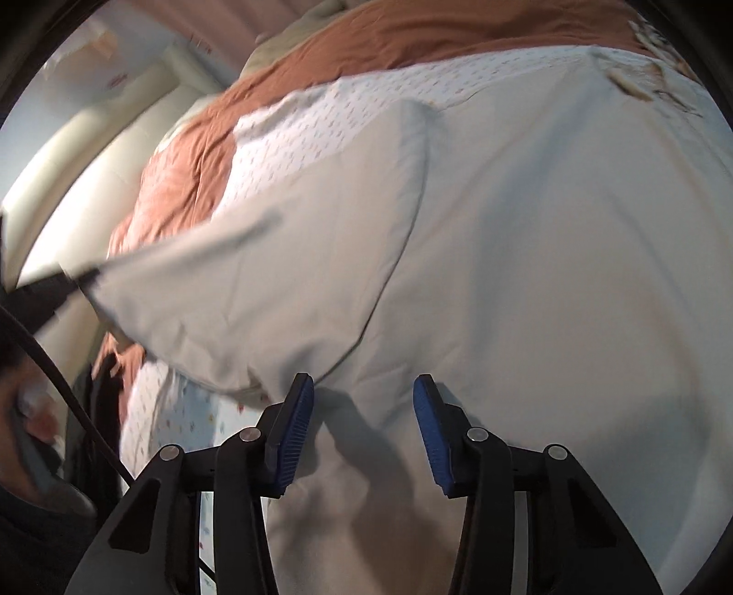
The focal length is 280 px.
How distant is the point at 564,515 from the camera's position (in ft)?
0.133

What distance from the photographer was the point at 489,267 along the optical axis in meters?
0.126

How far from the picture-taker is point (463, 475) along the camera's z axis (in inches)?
2.49

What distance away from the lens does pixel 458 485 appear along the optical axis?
61 mm

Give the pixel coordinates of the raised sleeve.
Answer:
[275, 284]

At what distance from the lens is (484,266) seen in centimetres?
12.6

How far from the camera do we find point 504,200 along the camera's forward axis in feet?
0.423

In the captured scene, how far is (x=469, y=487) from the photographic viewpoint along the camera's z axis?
0.061m
